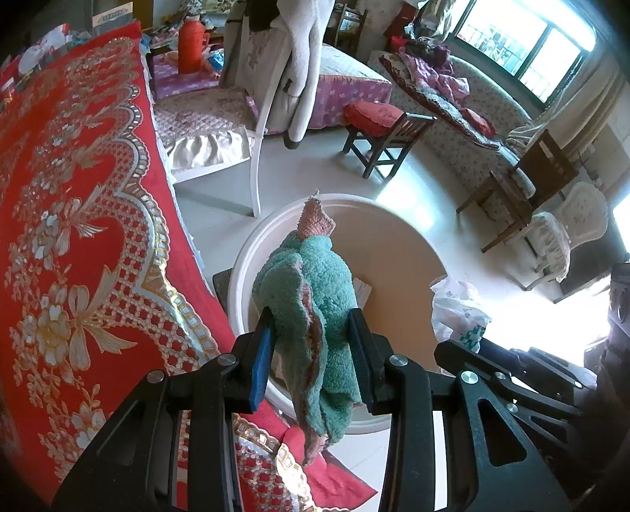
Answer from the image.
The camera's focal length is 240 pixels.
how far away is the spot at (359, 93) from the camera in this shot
1.296 m.

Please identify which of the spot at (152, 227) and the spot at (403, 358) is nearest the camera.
The spot at (403, 358).

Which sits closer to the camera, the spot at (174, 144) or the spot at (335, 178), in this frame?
The spot at (174, 144).

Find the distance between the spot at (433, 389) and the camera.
0.064 m.

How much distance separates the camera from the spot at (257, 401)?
0.068 m.

